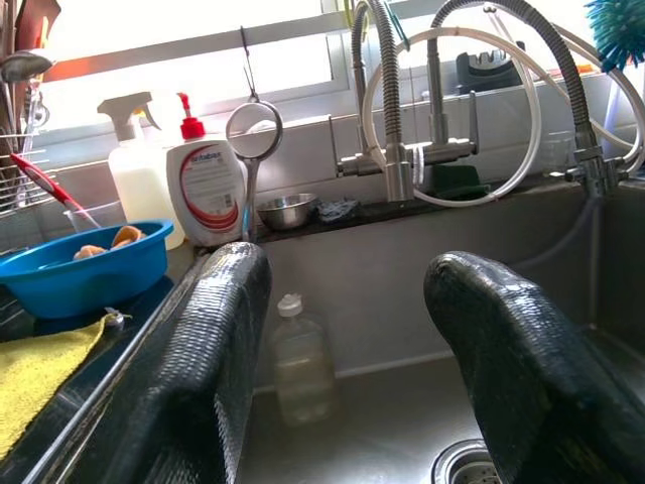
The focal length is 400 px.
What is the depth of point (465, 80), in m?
0.594
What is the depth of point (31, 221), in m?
0.522
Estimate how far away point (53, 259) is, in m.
0.437
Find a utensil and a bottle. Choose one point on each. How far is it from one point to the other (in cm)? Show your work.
Utensil: pixel (289, 212), depth ≈ 51.7 cm
Bottle: pixel (137, 163), depth ≈ 51.7 cm
Difference in the image plane ≈ 20.6 cm
Depth difference = 51.7 − 51.7 = 0.0 cm
Distance = √(difference in the image plane² + depth difference²) = √(20.6² + 0.0²) = 20.6 cm
